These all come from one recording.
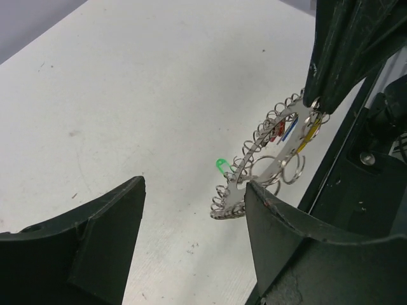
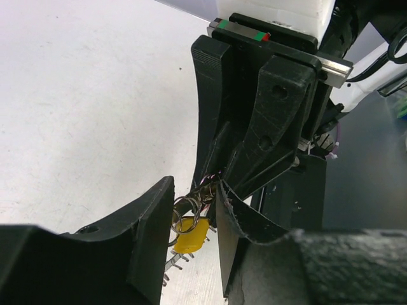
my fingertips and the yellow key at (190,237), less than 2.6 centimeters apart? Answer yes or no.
no
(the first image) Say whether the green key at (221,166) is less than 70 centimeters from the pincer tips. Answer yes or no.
yes
